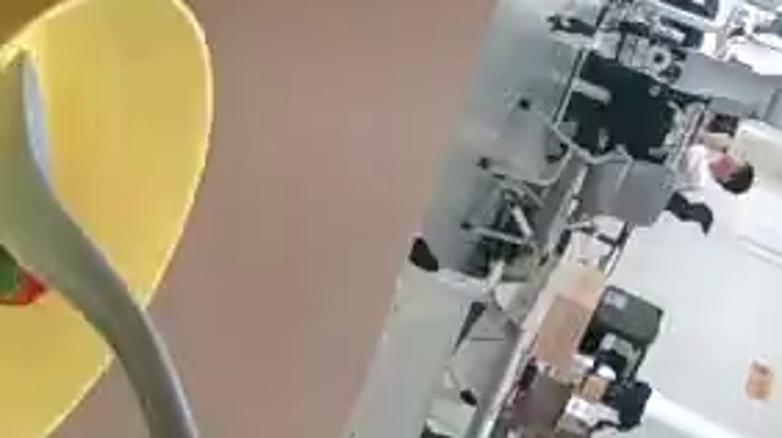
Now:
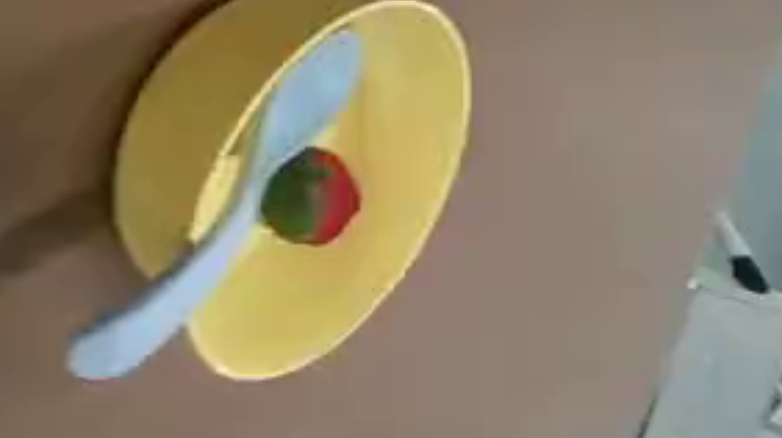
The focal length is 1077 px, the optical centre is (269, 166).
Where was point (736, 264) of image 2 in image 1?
[414, 246]
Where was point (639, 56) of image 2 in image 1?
[364, 52]
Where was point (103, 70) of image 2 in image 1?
out of view
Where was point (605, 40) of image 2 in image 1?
[334, 34]
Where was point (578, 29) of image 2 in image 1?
[308, 21]
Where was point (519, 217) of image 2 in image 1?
[244, 233]
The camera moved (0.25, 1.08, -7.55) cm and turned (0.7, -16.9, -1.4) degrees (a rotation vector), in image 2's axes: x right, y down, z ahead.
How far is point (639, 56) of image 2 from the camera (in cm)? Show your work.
In image 1: (364, 52)
Lens distortion: small
With the camera's turn undone = (364, 52) rotated by (-0.7, 16.9, 1.4) degrees = (705, 64)
Disparity in x = 705 - 639 = 66 px
Pixels from centre = 705 - 269 = 436 px
Depth = (focal length × move right - pixels from centre × move ahead) / disparity = (1077 × 0.25 - 436 × (-7.55)) / 66 = (269.25 - (-3291.8)) / 66 = 3561.05 / 66 = 54.0 cm
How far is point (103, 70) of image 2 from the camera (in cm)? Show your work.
In image 1: out of view, so can't triangulate
Depth ≈ 28.3 cm
